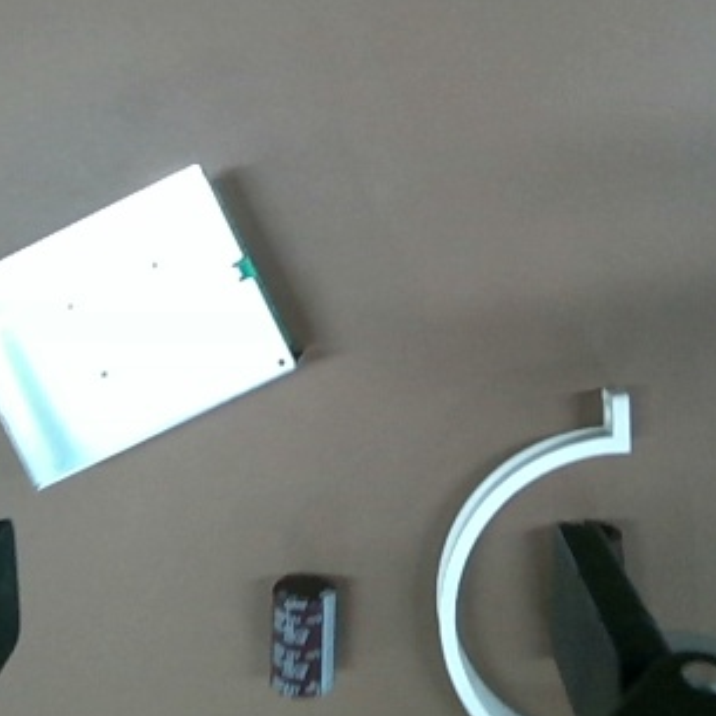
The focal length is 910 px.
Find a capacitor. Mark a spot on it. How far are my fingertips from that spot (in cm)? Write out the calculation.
Where the fingertips would meet: pixel (283, 572), depth ≈ 16.4 cm
Capacitor: pixel (304, 632), depth ≈ 40.9 cm
Forward = object depth - fingertip depth = 40.9 - 16.4 = 24.5 cm
Right of the fingertips ≈ -0.6 cm
Down from the fingertips ≈ 12.0 cm
Distance = √(forward² + right² + down²) = √(24.5² + (-0.6)² + 12.0²) = 27.3 cm
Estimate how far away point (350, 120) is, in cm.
42.3
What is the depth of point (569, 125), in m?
0.42
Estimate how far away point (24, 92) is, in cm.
43.1
